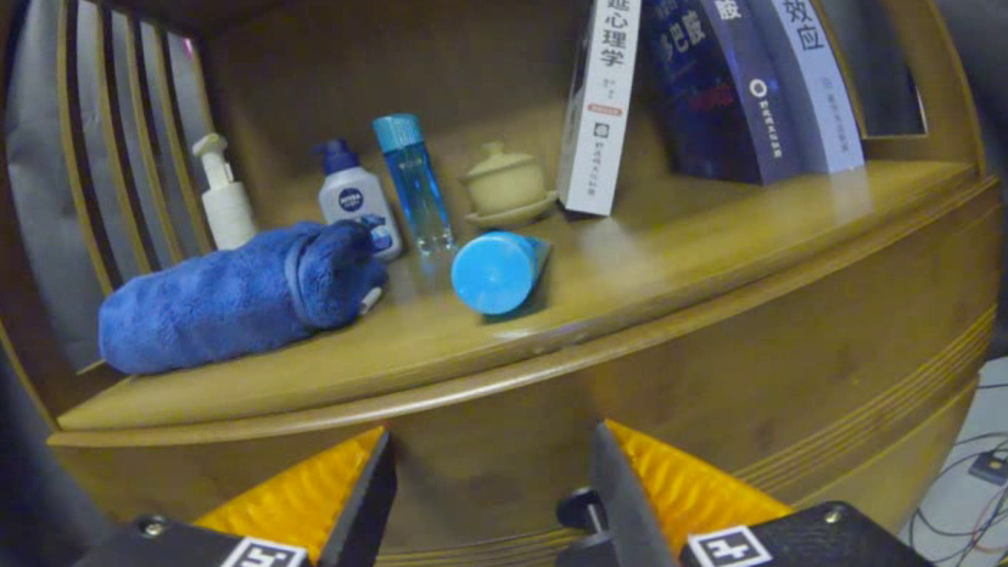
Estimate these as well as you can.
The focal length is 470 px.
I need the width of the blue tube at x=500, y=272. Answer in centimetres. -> 3.4 centimetres
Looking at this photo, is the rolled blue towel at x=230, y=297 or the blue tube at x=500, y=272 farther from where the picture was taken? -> The rolled blue towel
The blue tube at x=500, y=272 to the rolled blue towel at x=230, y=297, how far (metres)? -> 0.139 metres
